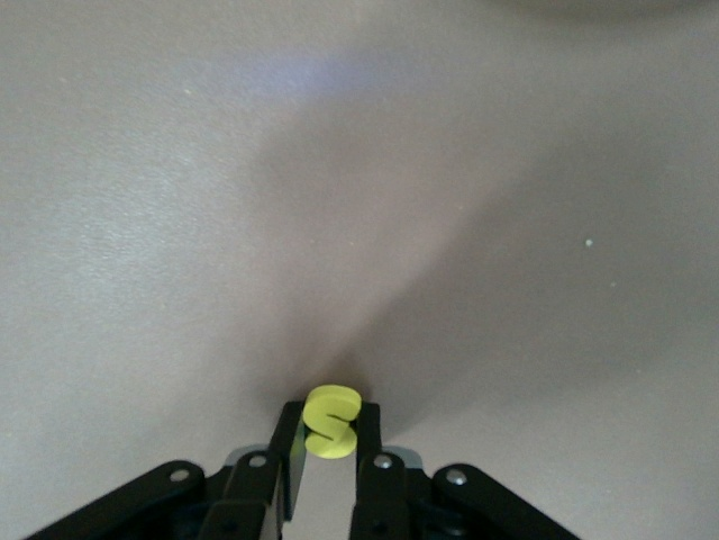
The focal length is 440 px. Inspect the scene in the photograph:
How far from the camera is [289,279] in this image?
14.6 centimetres

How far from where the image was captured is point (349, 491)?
167 mm

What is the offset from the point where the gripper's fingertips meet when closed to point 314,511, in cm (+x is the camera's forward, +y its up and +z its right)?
(0.5, -3.4, -0.8)

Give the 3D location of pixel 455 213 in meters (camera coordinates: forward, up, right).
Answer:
(0.144, 0.019, 0.031)

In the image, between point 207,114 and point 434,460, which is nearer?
point 207,114

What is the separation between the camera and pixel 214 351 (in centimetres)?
15.1

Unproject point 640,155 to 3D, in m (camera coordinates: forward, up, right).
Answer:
(0.142, 0.038, 0.092)

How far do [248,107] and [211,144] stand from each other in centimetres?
1.6

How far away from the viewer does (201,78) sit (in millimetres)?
130

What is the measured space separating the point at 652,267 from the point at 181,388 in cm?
17.2

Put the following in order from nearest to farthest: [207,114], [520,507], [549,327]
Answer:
1. [520,507]
2. [207,114]
3. [549,327]

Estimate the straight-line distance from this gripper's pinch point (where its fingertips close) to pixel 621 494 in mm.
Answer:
120

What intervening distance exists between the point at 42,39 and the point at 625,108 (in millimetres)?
179

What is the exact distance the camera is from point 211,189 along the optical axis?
13.8 centimetres

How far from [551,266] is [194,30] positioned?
13.5cm

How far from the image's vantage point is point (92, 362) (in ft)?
0.493

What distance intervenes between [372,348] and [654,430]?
116 millimetres

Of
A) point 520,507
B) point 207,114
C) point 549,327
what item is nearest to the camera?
point 520,507

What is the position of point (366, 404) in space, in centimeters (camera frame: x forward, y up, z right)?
(15.4, -4.7, 0.2)

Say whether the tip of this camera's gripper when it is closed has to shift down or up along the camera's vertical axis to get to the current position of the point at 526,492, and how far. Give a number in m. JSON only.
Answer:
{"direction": "down", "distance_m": 0.028}

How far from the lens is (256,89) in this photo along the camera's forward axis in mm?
132

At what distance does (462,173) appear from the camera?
141mm

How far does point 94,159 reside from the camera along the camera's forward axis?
0.134m

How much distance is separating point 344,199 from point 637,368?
0.410 ft

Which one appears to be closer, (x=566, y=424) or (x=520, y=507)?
(x=520, y=507)

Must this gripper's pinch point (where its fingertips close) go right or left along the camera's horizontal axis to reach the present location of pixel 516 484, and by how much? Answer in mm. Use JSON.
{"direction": "right", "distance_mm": 71}
